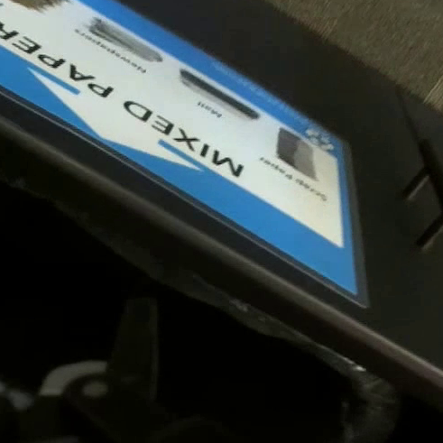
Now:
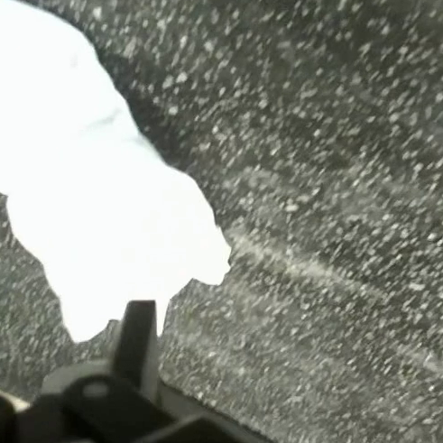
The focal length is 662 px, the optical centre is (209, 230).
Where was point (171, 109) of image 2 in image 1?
out of view
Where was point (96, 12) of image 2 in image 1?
out of view
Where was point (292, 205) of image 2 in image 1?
out of view
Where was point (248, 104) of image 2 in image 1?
out of view
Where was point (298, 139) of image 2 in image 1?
out of view
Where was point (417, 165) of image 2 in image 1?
out of view
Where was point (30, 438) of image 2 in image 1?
on the gripper
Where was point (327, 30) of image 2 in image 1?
out of view
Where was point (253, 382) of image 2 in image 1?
out of view
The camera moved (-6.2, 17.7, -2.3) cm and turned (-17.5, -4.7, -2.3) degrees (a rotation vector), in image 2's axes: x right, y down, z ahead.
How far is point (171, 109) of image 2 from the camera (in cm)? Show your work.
Match in image 1: out of view, so can't triangulate
Depth by eye ≈ 27.6 cm
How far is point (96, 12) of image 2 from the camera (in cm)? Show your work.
Match in image 1: out of view, so can't triangulate
Depth by eye ≈ 25.2 cm
